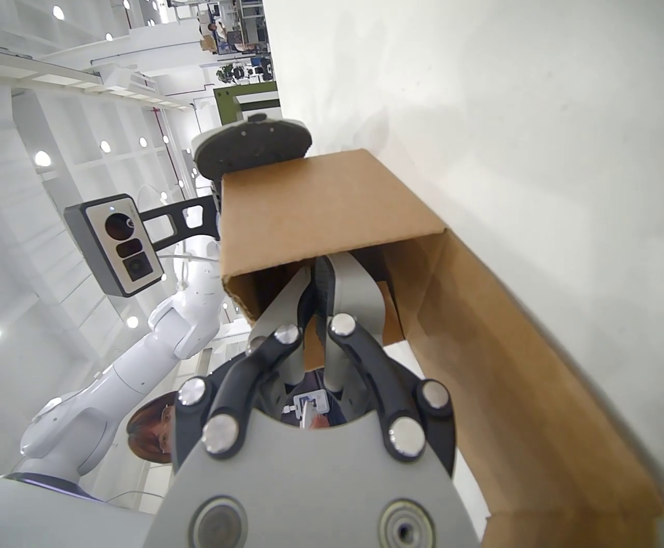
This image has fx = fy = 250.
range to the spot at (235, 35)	435.5cm
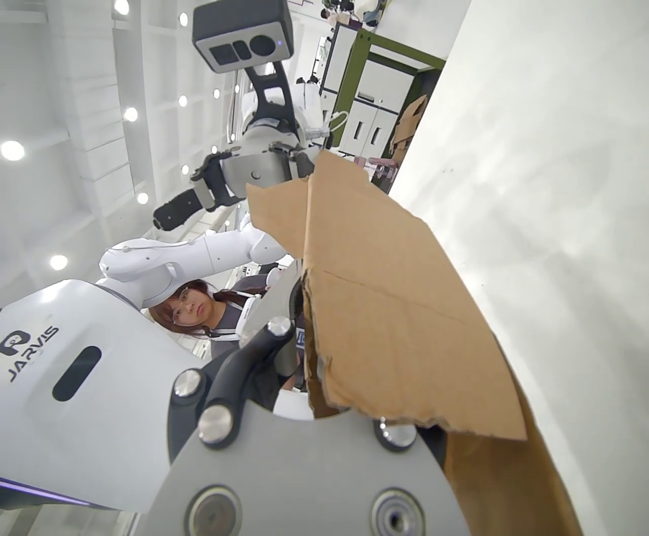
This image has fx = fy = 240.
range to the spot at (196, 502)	4.5cm
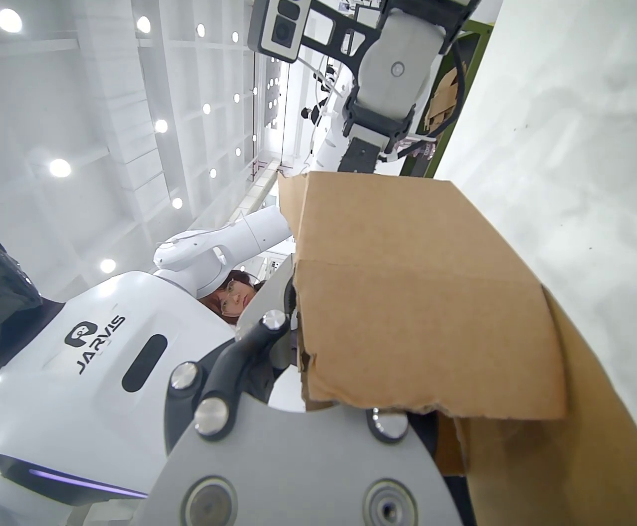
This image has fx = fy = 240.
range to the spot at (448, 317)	6.5cm
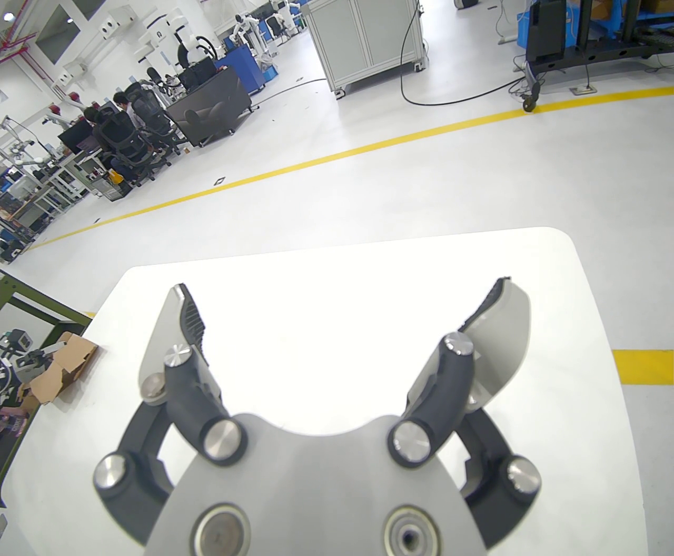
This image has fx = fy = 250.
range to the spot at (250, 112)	332.5cm
